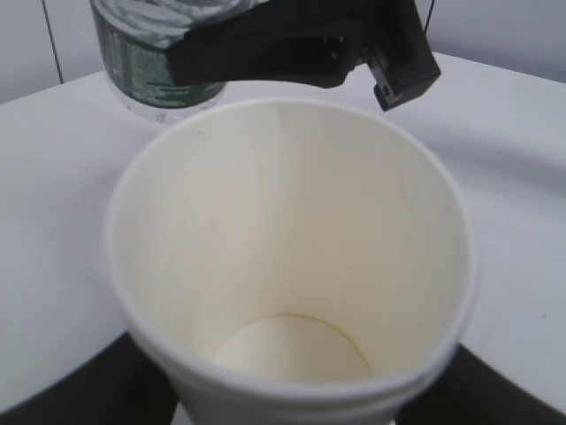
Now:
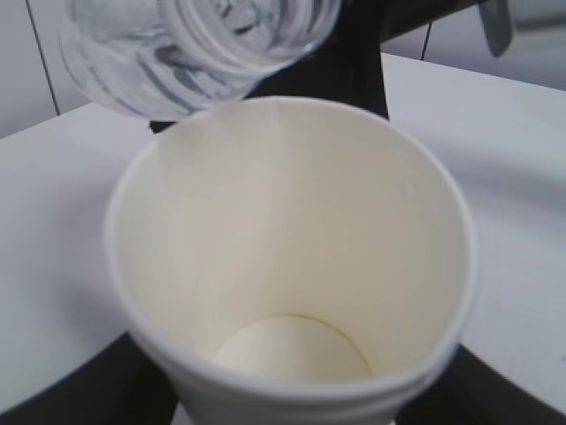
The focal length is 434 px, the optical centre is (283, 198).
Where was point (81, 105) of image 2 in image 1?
[86, 79]
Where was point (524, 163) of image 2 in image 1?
[525, 149]
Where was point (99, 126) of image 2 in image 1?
[104, 99]
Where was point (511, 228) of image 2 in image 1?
[511, 210]
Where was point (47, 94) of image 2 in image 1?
[52, 66]
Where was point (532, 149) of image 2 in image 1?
[533, 136]
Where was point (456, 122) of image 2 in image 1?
[459, 108]
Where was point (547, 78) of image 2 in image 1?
[550, 70]
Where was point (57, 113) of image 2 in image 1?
[62, 86]
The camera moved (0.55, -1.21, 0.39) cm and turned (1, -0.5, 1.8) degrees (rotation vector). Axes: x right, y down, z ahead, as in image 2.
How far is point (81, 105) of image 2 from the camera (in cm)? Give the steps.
Match in image 1: (86, 79)
Lens distortion: small
Without the rotation = (86, 79) rotated by (-1, 0.5, -1.8) degrees = (88, 94)
Disparity in y = 94 - 105 = -11 px
Pixels from centre = 94 - 198 = -104 px
Depth = (focal length · move down - pixels from centre · move ahead) / disparity = (434 · (-1.21) - (-104) · 0.39) / (-11) = (-525.14 - (-40.56)) / (-11) = -484.58 / (-11) = 44.1 cm
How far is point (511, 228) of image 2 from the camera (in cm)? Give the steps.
Match in image 1: (511, 210)
Lens distortion: small
Without the rotation = (511, 210) rotated by (-1, 0.5, -1.8) degrees = (516, 210)
Disparity in y = 210 - 228 = -18 px
Pixels from centre = 210 - 198 = 12 px
Depth = (focal length · move down - pixels from centre · move ahead) / disparity = (434 · (-1.21) - 12 · 0.39) / (-18) = (-525.14 - 4.68) / (-18) = -529.82 / (-18) = 29.4 cm
